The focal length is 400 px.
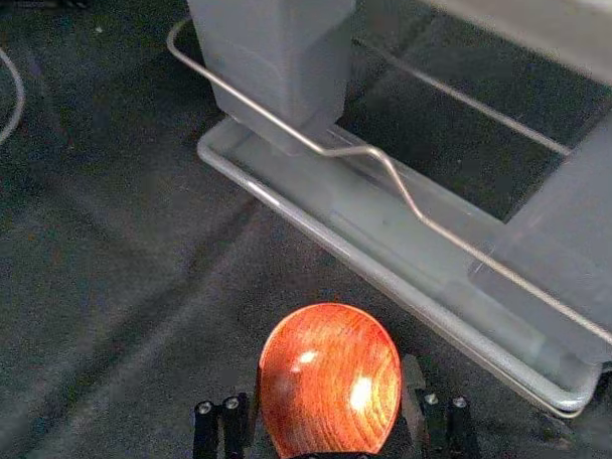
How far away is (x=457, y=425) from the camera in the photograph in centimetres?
12.4

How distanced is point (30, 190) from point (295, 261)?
0.555ft

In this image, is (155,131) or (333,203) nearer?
(333,203)

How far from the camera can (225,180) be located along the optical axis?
23.9 centimetres

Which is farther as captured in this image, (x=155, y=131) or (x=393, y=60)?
(x=393, y=60)

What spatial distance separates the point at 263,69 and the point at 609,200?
12.7 centimetres

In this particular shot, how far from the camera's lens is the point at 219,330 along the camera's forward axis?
201mm

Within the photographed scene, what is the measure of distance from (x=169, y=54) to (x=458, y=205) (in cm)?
22.9

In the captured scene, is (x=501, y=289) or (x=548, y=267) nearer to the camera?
(x=548, y=267)

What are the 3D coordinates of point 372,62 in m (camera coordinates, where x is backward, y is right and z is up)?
(-0.286, 0.049, 0.121)

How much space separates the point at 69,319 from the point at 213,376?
84mm

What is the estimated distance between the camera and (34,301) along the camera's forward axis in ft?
0.69

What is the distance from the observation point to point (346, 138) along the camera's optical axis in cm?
23.9

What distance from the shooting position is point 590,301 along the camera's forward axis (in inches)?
5.07

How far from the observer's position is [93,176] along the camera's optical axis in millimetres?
241

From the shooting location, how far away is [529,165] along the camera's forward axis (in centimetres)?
24.6

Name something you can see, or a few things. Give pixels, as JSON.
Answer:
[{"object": "thin wire rail", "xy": [311, 144]}]

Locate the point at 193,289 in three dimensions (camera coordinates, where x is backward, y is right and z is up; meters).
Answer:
(-0.210, -0.060, -0.032)
